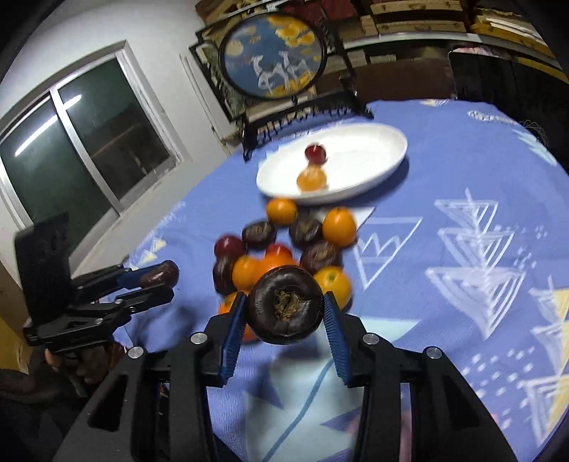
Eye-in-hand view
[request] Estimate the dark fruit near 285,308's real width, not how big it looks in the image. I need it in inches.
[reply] 1.6 in
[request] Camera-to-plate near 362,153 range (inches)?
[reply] 13.8 in
